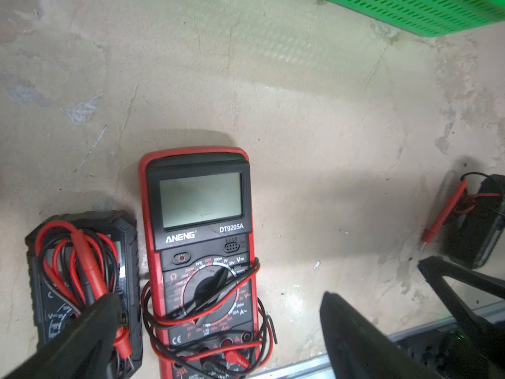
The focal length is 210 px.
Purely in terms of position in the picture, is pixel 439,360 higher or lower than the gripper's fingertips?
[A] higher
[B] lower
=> B
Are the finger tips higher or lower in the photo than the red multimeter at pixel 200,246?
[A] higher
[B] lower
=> B
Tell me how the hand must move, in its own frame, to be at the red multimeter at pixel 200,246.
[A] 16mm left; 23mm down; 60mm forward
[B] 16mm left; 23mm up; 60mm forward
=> A
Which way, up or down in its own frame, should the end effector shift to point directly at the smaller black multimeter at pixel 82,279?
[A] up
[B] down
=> B
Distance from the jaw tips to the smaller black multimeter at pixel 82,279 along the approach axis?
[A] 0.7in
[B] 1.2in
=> B
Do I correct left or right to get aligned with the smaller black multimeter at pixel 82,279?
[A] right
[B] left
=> B
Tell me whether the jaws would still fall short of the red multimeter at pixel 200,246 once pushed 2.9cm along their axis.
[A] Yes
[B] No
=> A
